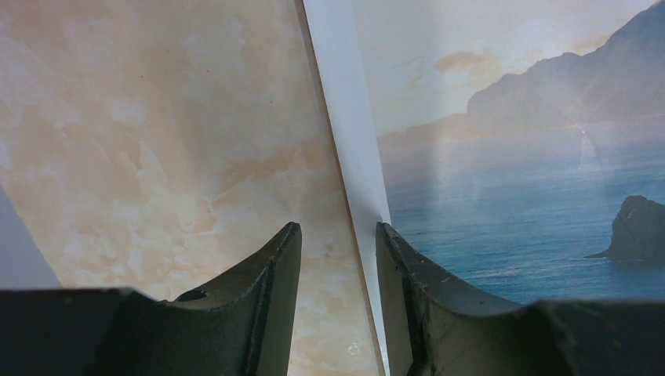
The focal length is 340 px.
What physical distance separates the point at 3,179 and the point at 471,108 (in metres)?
0.23

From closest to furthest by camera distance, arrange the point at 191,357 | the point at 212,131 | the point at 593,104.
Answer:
the point at 191,357, the point at 593,104, the point at 212,131

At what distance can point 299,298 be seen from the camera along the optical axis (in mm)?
173

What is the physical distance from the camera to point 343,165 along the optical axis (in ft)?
0.48

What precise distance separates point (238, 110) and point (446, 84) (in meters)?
0.09

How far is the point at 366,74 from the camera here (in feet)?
0.44

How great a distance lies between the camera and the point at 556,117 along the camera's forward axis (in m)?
0.13

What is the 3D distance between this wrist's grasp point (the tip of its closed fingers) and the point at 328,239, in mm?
12

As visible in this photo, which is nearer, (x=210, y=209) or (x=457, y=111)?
(x=457, y=111)

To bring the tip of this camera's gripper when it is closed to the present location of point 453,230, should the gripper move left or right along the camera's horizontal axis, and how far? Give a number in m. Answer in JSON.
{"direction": "right", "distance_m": 0.051}

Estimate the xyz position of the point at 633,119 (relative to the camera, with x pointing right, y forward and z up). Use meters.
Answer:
(0.110, 0.125, 0.026)

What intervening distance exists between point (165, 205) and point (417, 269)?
0.425 ft

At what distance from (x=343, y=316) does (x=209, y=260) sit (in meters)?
0.07

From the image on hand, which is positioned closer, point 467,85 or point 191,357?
point 191,357

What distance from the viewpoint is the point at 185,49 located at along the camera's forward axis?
139mm

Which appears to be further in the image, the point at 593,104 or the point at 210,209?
the point at 210,209

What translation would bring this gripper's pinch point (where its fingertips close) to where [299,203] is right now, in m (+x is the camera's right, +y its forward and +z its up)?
(-0.018, 0.006, 0.012)

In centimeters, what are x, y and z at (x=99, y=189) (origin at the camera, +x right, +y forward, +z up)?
(-11.9, 16.8, -0.1)

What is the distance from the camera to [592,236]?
140mm

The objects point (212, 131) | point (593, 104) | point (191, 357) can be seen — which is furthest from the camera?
point (212, 131)

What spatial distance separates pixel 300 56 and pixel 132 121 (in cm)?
8.4

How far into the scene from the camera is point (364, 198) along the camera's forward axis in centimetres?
15.0

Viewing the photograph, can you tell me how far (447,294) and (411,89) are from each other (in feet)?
0.28

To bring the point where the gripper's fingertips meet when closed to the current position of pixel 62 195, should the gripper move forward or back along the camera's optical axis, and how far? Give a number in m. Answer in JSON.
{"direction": "forward", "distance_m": 0.023}

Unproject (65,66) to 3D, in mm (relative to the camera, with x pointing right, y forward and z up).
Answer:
(-121, 149, 54)

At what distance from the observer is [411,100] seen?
0.440 ft

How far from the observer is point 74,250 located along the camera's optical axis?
18.3 centimetres
